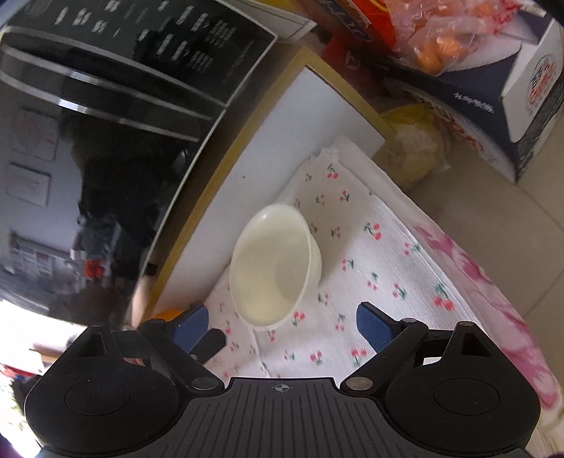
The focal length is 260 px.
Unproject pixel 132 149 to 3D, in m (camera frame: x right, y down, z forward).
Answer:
(-0.130, -0.082, 0.192)

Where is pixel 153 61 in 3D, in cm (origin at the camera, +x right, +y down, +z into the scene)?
(-9.6, -13.6, 14.4)

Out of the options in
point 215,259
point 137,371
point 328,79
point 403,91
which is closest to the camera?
point 137,371

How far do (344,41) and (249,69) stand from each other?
37.1 centimetres

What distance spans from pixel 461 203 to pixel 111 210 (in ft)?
1.804

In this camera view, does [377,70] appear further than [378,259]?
Yes

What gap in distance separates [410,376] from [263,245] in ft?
0.727

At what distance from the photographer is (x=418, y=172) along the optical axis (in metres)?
0.437

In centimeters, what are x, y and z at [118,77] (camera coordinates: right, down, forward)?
(-12.4, -12.6, 14.0)

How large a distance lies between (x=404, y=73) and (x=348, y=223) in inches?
12.32

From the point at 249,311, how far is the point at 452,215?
1.370 ft

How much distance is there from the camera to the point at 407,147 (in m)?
0.409

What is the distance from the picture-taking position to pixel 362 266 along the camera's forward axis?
0.204 meters

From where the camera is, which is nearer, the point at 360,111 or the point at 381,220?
the point at 381,220

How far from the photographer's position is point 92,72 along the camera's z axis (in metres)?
0.124

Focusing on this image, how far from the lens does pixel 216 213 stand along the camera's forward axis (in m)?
0.318

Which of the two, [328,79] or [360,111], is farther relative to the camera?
[360,111]

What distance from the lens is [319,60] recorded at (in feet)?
0.743

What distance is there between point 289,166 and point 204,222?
125mm

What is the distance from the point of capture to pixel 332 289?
22.4 cm

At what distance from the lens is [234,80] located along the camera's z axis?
7.06 inches

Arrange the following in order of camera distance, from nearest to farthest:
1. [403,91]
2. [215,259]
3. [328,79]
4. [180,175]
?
[180,175] → [328,79] → [215,259] → [403,91]

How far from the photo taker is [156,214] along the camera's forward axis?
24.4cm
